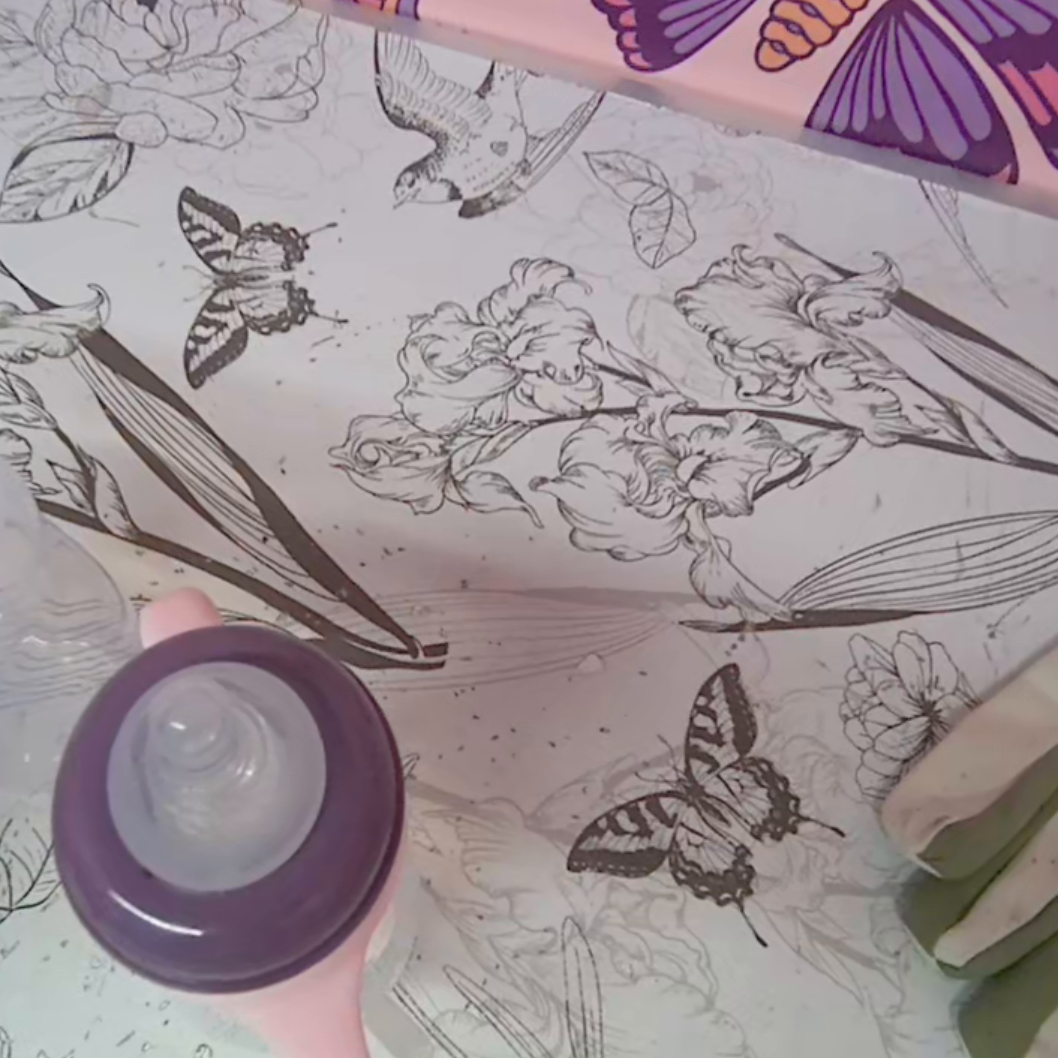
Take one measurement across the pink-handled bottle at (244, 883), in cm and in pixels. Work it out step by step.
Physical size ~ 6.1 cm
Edge pixels: (62, 883), (396, 883)
Apparent size = 396 - 62 = 334 px
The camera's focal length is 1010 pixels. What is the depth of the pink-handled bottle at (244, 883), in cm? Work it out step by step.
Depth = focal length * physical size / apparent size = 1010 * 6.1 / 334 = 18.4 cm
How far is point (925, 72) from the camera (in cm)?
45.6
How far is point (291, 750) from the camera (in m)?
0.186
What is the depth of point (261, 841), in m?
0.181
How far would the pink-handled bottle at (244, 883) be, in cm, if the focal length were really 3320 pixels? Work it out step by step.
Depth = focal length * physical size / apparent size = 3320 * 6.1 / 334 = 60.6 cm
